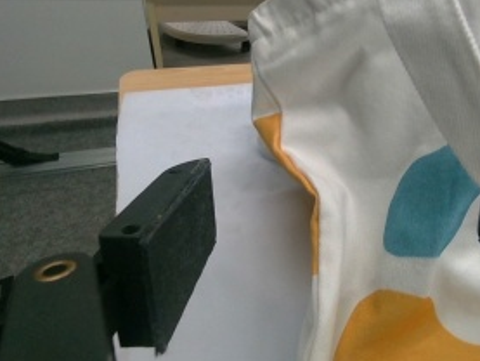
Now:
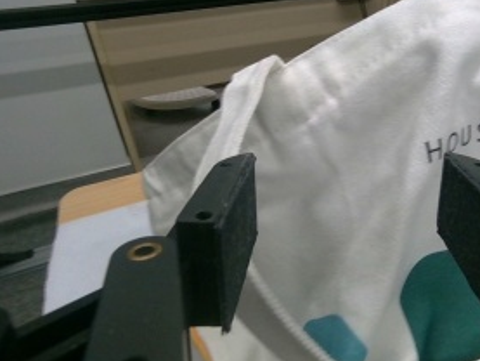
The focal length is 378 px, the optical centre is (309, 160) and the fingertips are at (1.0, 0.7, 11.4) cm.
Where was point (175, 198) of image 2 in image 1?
[287, 36]
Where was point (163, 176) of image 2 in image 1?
[276, 14]
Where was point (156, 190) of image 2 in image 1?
[266, 29]
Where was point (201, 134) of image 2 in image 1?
out of view
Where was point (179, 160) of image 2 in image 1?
out of view
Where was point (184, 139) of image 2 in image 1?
out of view
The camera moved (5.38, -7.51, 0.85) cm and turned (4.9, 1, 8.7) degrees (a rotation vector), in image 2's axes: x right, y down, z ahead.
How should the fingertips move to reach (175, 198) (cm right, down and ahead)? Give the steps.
In image 1: (287, 36)
Lens distortion: small
Corrected for the turn = (287, 36) rotated by (-4.9, -1, -8.7) degrees = (265, 76)
Disparity in y = 76 - 198 = -122 px
Pixels from centre = 76 - 160 = -84 px
Depth = (focal length * move down - pixels from centre * move ahead) / disparity = (378 * (-7.51) - (-84) * 0.85) / (-122) = (-2838.78 - (-71.4)) / (-122) = -2767.38 / (-122) = 22.7 cm
Right of the camera = (x - centre x) * depth / focal length = (175 - 309) * 22.7 / 378 = -8.0 cm
Down from the camera = (y - centre y) * depth / focal length = (198 - 160) * 22.7 / 378 = 2.3 cm
From the fingertips = (right, down, depth) - fingertips = (-8.0, 2.3, 22.7) - (1.0, 0.7, 11.4) = (-9.0, 1.6, 11.3) cm
Between the fingers? no
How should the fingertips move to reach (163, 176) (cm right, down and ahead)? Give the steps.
In image 1: (276, 14)
Lens distortion: small
Corrected for the turn = (276, 14) rotated by (-4.9, -1, -8.7) degrees = (252, 57)
Disparity in y = 57 - 176 = -119 px
Pixels from centre = 57 - 160 = -103 px
Depth = (focal length * move down - pixels from centre * move ahead) / disparity = (378 * (-7.51) - (-103) * 0.85) / (-119) = (-2838.78 - (-87.55)) / (-119) = -2751.23 / (-119) = 23.1 cm
Right of the camera = (x - centre x) * depth / focal length = (163 - 309) * 23.1 / 378 = -8.9 cm
Down from the camera = (y - centre y) * depth / focal length = (176 - 160) * 23.1 / 378 = 1.0 cm
From the fingertips = (right, down, depth) - fingertips = (-8.9, 1.0, 23.1) - (1.0, 0.7, 11.4) = (-9.9, 0.3, 11.7) cm
Between the fingers? no
